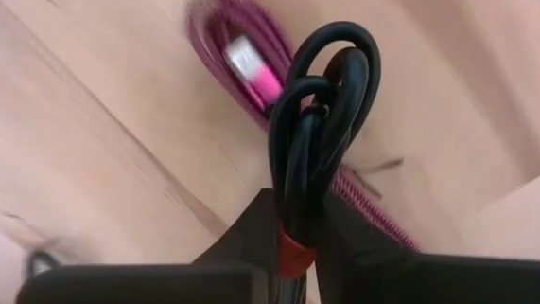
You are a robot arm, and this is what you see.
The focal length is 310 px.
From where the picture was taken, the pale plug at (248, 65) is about 4.4 inches away.
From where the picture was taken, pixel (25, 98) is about 5.2 inches away.
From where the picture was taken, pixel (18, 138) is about 5.4 inches away.
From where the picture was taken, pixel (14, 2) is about 4.6 inches away.
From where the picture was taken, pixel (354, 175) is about 5.7 inches away.
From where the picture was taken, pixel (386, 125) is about 5.4 inches away.
